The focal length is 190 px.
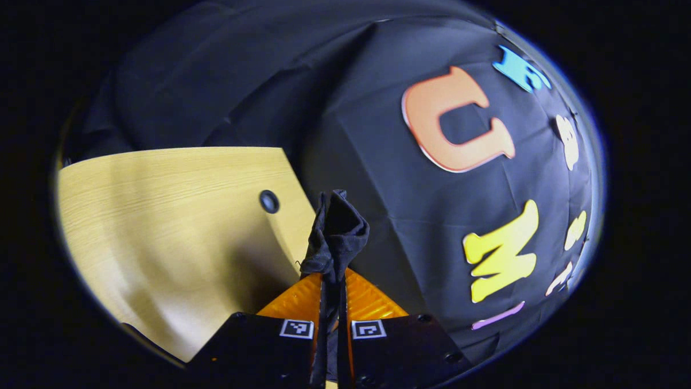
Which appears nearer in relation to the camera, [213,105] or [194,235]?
[194,235]

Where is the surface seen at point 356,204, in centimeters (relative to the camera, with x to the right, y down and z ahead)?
(2.6, 2.7, 45.0)

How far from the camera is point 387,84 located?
0.39m

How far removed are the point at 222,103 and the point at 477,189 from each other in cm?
77.3

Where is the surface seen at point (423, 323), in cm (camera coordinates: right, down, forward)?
(3.5, 6.2, 5.5)

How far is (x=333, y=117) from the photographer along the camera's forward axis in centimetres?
42.5

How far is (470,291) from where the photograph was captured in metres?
0.41

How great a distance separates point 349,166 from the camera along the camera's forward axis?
17.20 inches

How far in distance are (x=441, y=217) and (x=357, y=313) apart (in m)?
0.41

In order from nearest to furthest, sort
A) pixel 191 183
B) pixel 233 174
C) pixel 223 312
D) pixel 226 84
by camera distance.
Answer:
1. pixel 223 312
2. pixel 191 183
3. pixel 233 174
4. pixel 226 84

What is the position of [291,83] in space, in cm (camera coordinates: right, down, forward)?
(-15.7, -37.7, 43.8)

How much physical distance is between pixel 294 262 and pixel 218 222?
17.7cm

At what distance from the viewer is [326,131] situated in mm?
436

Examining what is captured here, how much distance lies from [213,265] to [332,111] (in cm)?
44.8

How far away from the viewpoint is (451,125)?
1.235 feet

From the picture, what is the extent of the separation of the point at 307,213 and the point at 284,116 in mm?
328

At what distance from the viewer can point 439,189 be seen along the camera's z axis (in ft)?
1.32

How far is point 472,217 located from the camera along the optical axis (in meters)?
0.39

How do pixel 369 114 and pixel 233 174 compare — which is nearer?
pixel 233 174

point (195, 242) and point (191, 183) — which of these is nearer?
point (195, 242)

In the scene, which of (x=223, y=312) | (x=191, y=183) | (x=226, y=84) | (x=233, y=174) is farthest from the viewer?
(x=226, y=84)

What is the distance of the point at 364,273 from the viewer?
483mm

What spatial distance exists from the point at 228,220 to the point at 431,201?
0.42m
